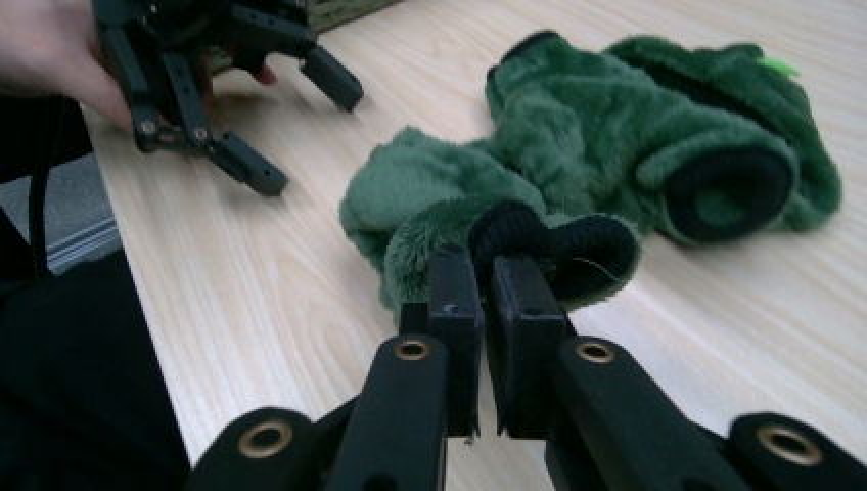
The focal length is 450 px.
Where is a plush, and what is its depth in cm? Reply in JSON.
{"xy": [655, 138], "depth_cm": 18.7}
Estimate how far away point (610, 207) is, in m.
0.206
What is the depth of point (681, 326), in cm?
18.5
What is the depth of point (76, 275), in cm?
33.9
